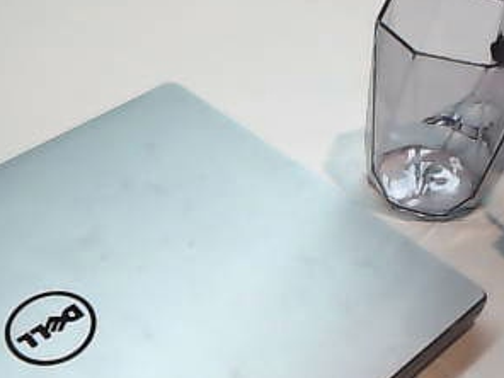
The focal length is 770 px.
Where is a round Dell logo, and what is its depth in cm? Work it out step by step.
Pixel: (50, 327)
Edges: (5, 328), (94, 328)
Span in pixels = 94 - 5 = 89 px
Real span: about 3.9 cm
Depth = focal length * real span / span in pixels = 770 * 3.9 / 89 = 33.7 cm
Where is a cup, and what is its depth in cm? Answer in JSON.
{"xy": [458, 43], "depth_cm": 40.2}
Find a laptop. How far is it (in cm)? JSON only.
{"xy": [148, 290], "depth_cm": 35.4}
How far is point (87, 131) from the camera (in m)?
0.444
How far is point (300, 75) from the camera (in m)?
0.514
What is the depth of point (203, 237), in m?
0.378
